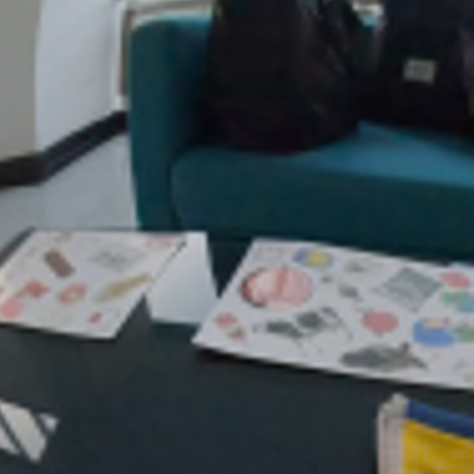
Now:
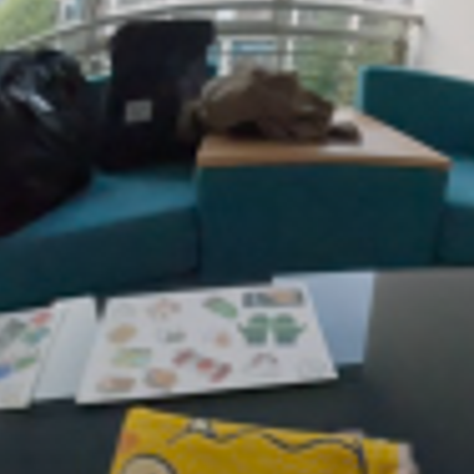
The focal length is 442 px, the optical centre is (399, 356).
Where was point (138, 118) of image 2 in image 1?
[419, 78]
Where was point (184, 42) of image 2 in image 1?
[469, 15]
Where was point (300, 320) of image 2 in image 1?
out of view
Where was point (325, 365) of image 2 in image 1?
out of view
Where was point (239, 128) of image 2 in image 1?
out of view
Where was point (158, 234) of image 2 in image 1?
out of view
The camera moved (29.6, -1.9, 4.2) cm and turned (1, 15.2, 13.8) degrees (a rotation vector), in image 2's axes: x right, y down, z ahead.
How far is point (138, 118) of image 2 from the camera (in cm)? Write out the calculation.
In image 1: (419, 78)
Lens distortion: too large to triangulate
Depth by eye ≈ 81.4 cm
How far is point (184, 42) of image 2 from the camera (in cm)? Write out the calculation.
In image 1: (469, 15)
Lens distortion: too large to triangulate
Depth by eye ≈ 80.2 cm
